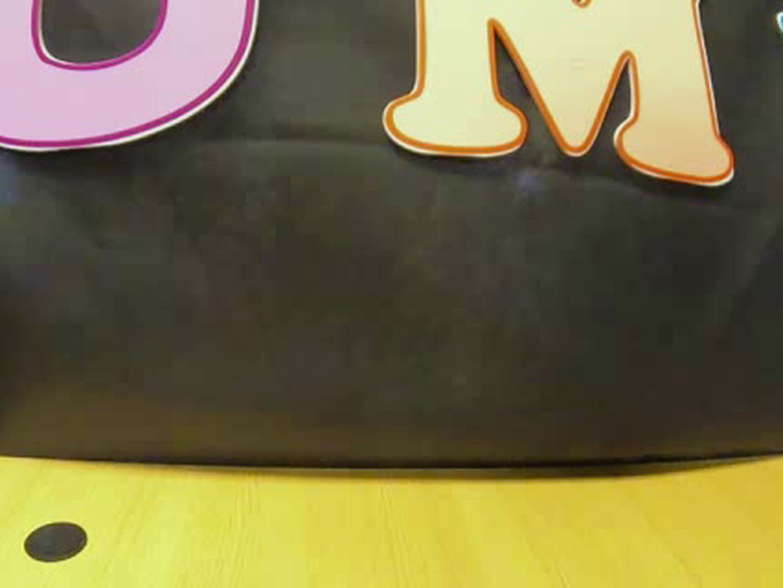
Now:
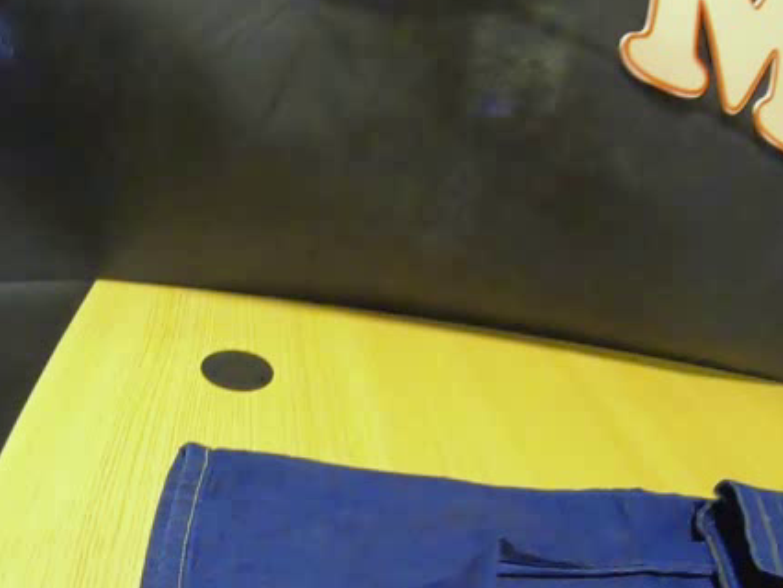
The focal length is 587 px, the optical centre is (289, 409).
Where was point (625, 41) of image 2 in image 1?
[390, 112]
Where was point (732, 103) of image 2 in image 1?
[574, 143]
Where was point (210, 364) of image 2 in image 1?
[35, 537]
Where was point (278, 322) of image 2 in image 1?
[120, 489]
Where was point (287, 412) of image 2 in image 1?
[78, 585]
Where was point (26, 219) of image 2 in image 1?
out of view
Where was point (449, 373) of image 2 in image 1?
[276, 528]
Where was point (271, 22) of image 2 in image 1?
[21, 213]
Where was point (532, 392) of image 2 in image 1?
[374, 538]
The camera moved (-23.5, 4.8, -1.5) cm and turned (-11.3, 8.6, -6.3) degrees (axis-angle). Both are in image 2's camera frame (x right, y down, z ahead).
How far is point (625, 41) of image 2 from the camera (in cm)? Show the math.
In image 1: (390, 112)
Lens distortion: too large to triangulate
Estimated depth: about 34.8 cm
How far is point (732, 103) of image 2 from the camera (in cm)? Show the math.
In image 1: (574, 143)
Lens distortion: too large to triangulate
Estimated depth: about 38.3 cm
